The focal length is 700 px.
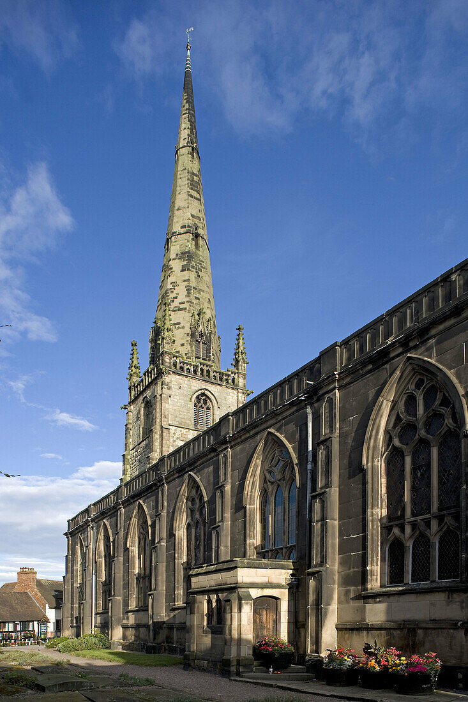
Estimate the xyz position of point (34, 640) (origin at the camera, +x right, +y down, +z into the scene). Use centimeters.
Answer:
(-1604, 2332, 5669)

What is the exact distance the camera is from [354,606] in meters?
18.5

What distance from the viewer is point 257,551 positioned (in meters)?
25.2

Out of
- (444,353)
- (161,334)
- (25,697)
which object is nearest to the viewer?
(25,697)

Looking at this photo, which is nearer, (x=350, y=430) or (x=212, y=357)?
(x=350, y=430)

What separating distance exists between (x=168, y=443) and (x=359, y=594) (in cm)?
3698

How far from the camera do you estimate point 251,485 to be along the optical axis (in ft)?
85.1

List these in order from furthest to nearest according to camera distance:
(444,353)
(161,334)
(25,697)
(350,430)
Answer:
(161,334)
(350,430)
(444,353)
(25,697)

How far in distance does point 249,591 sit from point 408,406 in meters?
7.12

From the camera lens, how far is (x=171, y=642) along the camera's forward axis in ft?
107

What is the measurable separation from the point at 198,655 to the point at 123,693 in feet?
26.8

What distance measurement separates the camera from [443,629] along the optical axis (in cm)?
1533

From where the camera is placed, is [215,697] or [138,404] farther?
[138,404]

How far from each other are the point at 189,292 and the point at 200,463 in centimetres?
2954

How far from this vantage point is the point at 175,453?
3553cm

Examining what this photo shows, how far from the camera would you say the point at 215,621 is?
69.7 ft

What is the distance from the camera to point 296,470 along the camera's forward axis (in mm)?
22688

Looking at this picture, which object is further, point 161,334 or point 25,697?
point 161,334

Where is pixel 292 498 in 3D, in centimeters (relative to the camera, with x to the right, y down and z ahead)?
(194, 494, 2352)

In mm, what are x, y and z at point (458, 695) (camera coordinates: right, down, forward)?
(4323, 6625, 13539)

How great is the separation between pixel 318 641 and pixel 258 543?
6.64 m

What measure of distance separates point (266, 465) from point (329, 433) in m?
5.42

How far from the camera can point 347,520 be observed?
63.6 ft
